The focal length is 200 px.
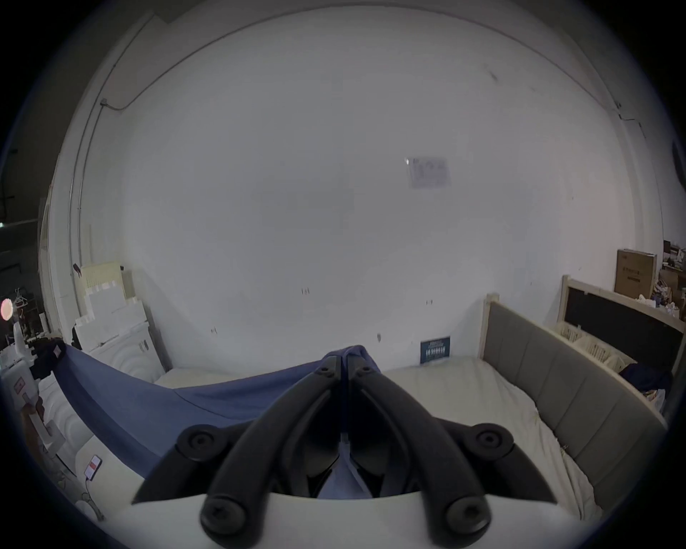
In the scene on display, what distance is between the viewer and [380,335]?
1.000 m

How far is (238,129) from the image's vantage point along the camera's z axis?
2.833 feet

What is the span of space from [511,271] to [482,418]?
81.6 cm

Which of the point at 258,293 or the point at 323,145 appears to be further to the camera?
the point at 258,293

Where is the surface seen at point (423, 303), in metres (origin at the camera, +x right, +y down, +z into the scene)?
(0.407, 0.142, 0.962)

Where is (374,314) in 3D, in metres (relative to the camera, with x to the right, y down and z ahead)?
(0.159, 0.197, 0.984)

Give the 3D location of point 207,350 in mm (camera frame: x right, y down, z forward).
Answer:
(-898, 497, 1089)

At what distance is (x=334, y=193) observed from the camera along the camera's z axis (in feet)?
2.954

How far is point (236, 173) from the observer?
90.8cm

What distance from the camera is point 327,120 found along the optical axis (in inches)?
32.80

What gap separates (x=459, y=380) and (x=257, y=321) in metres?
1.064

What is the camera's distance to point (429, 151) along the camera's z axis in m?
0.834

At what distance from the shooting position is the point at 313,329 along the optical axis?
1.013 meters

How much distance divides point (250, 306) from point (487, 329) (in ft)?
4.163

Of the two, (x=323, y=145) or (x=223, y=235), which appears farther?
(x=223, y=235)

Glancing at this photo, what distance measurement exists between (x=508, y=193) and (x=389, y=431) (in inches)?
51.68

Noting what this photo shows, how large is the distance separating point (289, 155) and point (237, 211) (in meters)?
0.392

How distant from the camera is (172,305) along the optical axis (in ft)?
3.487

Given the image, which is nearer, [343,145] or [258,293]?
[343,145]

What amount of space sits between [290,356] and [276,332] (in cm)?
16.1

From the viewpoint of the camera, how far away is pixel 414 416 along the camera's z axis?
56 mm
